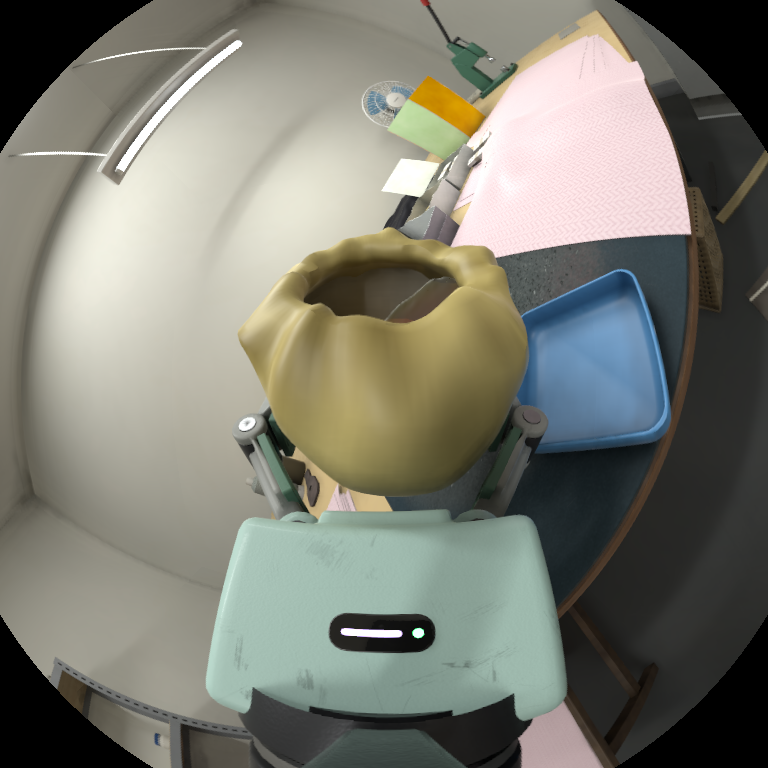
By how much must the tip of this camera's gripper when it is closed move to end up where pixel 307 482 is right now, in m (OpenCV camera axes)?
(-0.189, 0.242, 0.475)

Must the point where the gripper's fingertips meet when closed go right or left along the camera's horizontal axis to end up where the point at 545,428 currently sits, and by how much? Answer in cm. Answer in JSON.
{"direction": "right", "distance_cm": 5.8}

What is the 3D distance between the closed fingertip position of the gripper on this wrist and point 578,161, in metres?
0.29

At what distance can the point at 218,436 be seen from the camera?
3.388ft

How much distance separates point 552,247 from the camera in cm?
17.3

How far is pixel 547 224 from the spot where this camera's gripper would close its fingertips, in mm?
207

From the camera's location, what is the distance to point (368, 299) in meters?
0.14

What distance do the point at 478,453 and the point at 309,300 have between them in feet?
0.32

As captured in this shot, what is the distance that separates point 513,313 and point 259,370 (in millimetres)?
74

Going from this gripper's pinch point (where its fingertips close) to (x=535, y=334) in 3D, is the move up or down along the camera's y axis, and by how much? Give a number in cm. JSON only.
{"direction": "up", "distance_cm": 3.3}

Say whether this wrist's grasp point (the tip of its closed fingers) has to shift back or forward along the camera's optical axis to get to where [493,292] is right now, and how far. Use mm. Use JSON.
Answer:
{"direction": "back", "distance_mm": 62}

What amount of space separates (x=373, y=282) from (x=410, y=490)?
10.7 centimetres

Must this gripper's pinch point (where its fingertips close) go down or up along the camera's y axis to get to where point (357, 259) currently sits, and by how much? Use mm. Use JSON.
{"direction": "up", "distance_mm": 54}

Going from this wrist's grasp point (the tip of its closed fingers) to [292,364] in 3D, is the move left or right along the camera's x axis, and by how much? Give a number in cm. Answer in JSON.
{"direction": "left", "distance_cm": 2.4}

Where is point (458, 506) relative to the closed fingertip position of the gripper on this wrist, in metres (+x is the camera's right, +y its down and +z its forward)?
(0.053, 0.092, 0.044)

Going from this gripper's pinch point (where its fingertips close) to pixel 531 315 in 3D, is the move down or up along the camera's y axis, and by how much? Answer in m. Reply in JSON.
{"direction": "up", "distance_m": 0.044}

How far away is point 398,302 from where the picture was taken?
14.2 centimetres

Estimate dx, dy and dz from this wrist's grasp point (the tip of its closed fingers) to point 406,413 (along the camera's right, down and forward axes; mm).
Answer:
(2, 7, -83)

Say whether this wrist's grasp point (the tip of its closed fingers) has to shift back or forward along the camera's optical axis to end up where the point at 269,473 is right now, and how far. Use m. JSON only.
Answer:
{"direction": "back", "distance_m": 0.057}

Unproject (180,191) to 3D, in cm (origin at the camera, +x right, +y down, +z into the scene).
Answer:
(-89.1, -84.3, 72.5)
